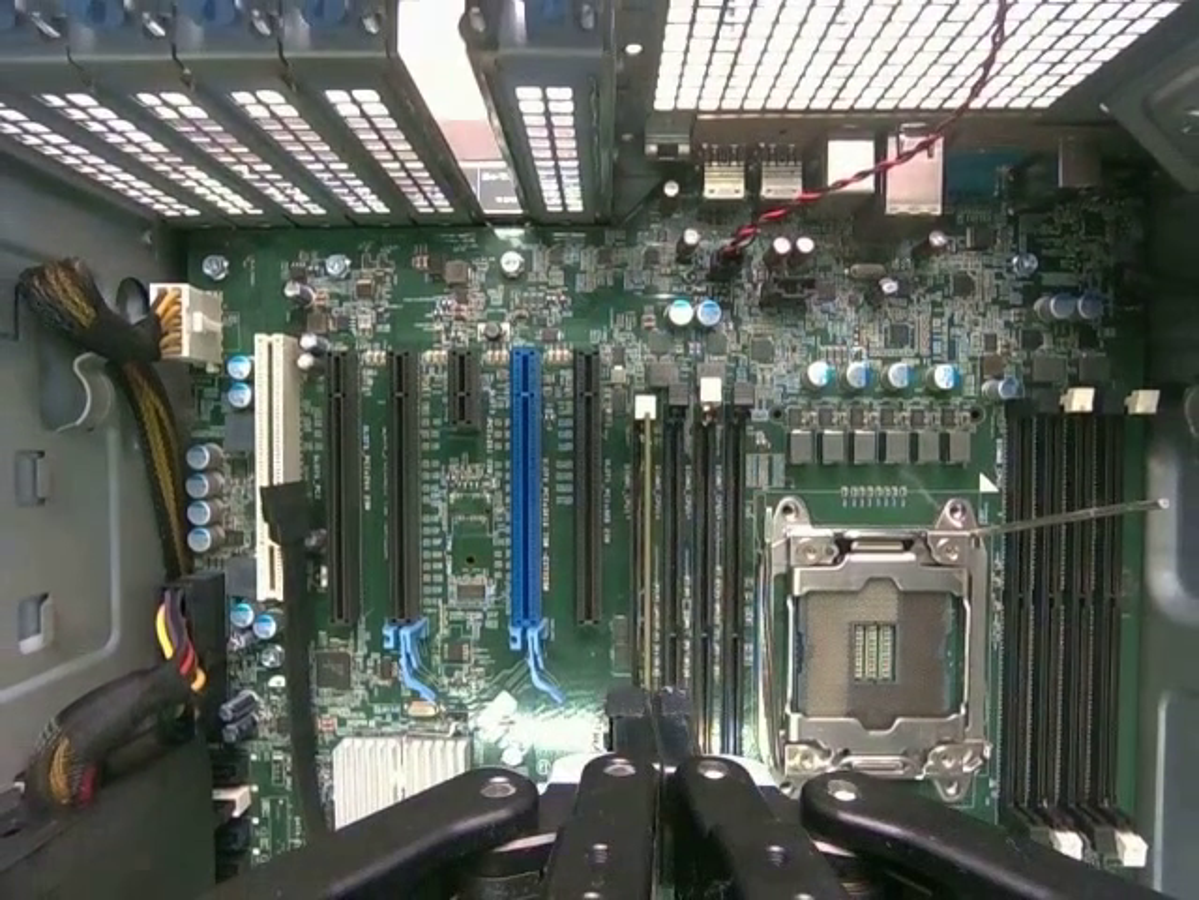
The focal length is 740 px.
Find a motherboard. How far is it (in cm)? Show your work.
Location: (555, 439)
Edges: (195, 528), (1139, 528)
Span in the image = 1139 - 195 = 944 px
Physical span: about 32.2 cm
Depth = focal length * physical span / span in the image = 740 * 32.2 / 944 = 25.2 cm
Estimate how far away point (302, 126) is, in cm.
17.2
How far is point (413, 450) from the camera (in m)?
0.250
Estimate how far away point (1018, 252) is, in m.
0.248
